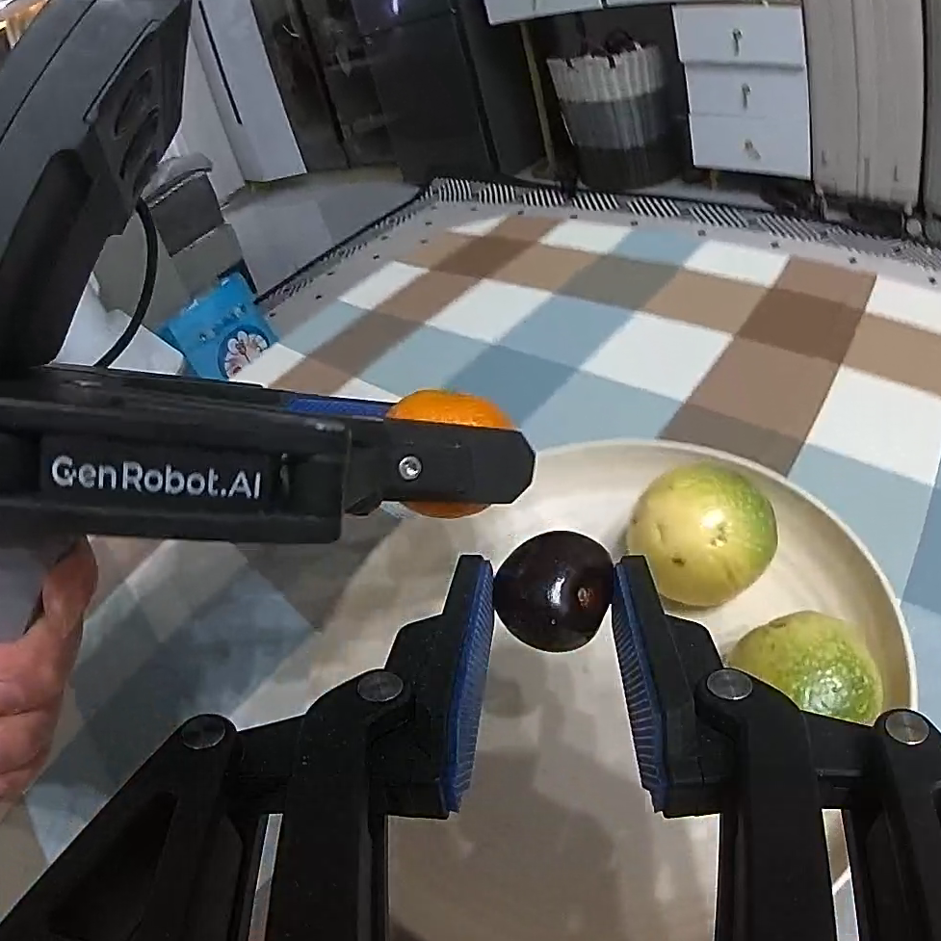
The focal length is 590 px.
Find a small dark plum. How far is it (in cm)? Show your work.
Location: (557, 579)
Edges: (523, 642), (585, 535)
Apparent span = sqrt((585 - 523)**2 + (642 - 535)**2) = 124 px
Actual span ~ 2.7 cm
Depth = focal length * actual span / apparent span = 590 * 2.7 / 124 = 12.8 cm
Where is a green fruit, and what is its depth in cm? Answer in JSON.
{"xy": [706, 535], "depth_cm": 17.8}
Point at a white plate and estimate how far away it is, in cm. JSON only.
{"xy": [557, 875], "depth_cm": 14.2}
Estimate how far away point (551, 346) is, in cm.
35.4
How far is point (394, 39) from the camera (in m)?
1.756
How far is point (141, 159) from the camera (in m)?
0.106
